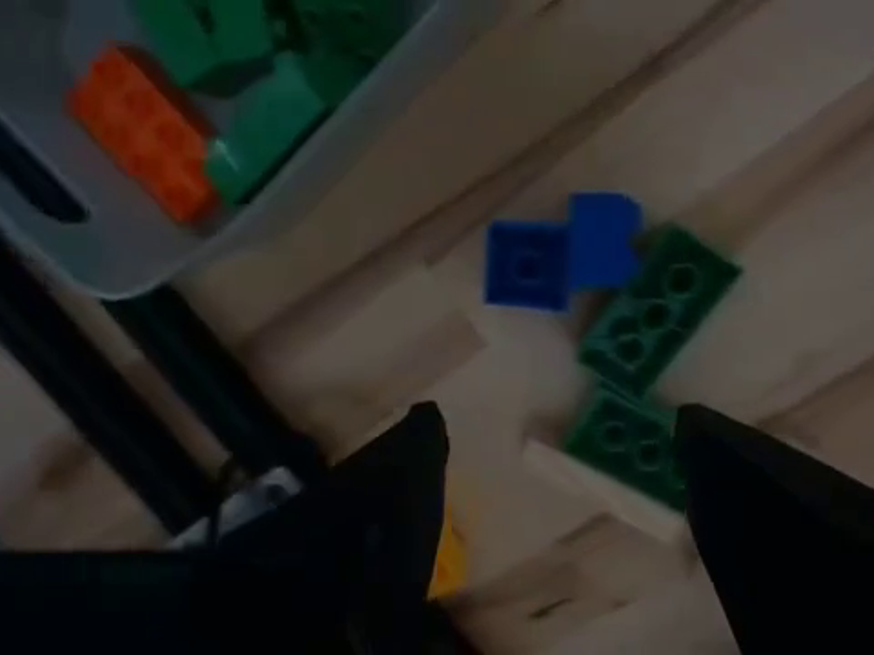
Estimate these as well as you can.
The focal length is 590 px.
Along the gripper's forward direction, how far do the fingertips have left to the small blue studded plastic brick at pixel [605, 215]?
10.6 cm
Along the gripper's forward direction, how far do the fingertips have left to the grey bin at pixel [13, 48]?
15.2 cm
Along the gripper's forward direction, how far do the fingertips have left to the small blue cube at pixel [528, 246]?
11.7 cm
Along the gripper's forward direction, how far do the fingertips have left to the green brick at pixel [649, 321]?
11.2 cm
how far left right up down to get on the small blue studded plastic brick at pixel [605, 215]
2.1 cm right / 2.4 cm up
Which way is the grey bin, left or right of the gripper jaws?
left
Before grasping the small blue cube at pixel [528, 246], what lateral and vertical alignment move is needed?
0.5 cm left / 1.1 cm up
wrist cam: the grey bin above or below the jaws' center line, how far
8.2 cm up
